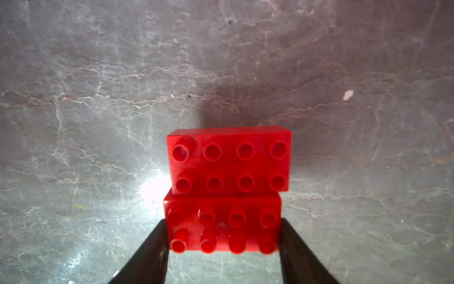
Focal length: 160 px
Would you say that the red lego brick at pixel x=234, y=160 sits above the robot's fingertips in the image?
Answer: Yes.
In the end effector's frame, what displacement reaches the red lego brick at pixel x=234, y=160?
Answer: About 4 millimetres to the right, 42 millimetres up and 7 millimetres forward.
